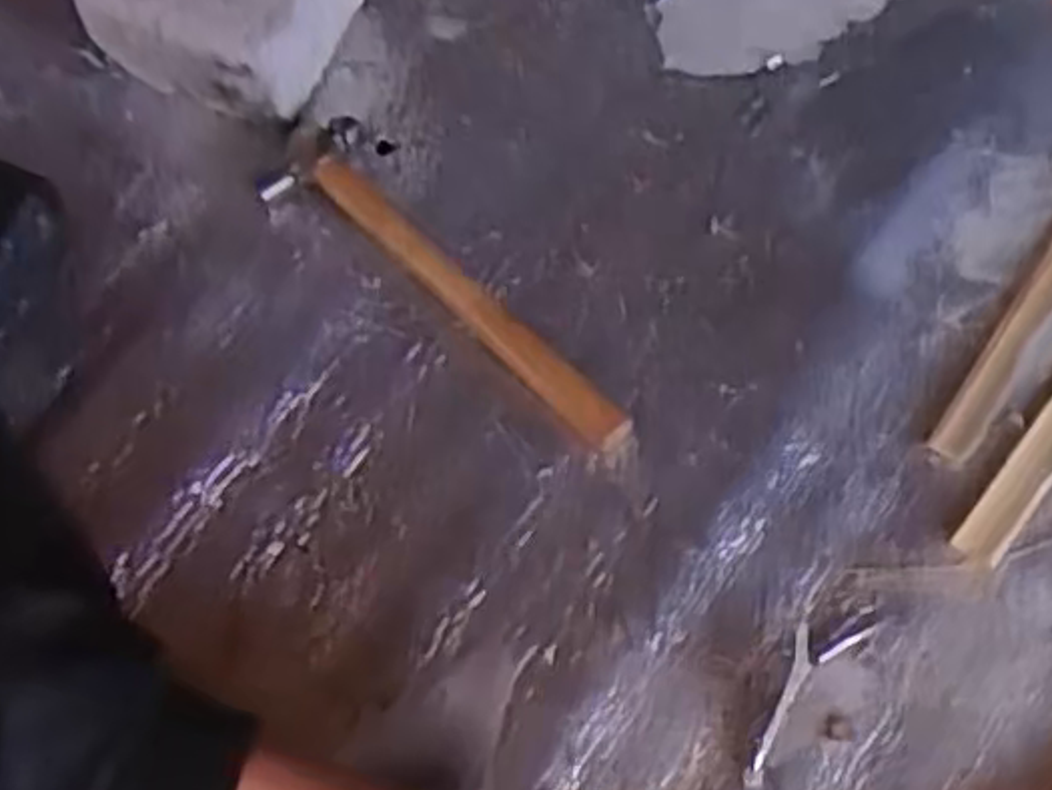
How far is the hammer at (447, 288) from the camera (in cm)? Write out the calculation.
Opposite edges: (286, 158), (631, 425)
True span parallel to the image plane ≈ 24.5 cm
Apparent span = √((631 − 286)² + (425 − 158)²) = 436 px
Focal length ≈ 1220 px
Depth = focal length × true span ÷ apparent span = 1220 × 24.5 ÷ 436 = 68.6 cm
